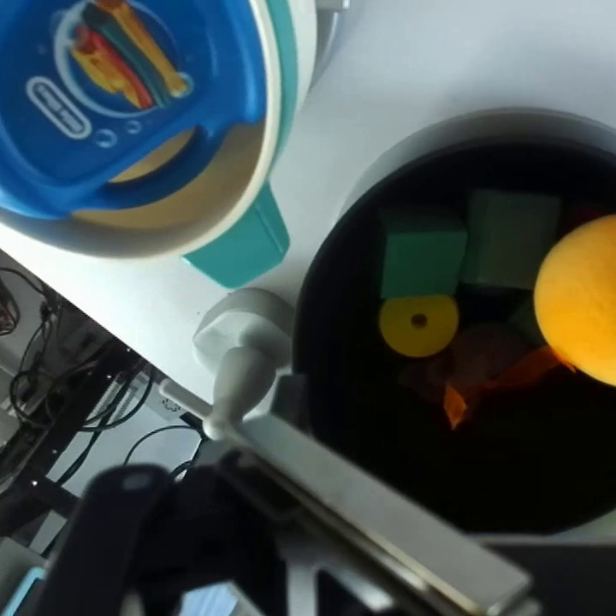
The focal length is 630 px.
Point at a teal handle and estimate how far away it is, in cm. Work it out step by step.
Location: (240, 255)
Edge pixels: (231, 227), (268, 269)
Size in pixels = sqrt((268 - 231)^2 + (269 - 227)^2) = 56 px
True size: about 1.7 cm
Distance = focal length * true size / size in pixels = 630 * 1.7 / 56 = 19.1 cm
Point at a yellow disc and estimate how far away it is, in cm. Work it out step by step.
Location: (419, 319)
Edge pixels: (379, 326), (457, 326)
Size in pixels = 457 - 379 = 78 px
True size: about 3.5 cm
Distance = focal length * true size / size in pixels = 630 * 3.5 / 78 = 28.3 cm
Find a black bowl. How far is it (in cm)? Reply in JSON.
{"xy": [537, 467], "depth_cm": 28.9}
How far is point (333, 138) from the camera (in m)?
0.252
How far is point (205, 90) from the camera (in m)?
0.168
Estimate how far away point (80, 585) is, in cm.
7.9
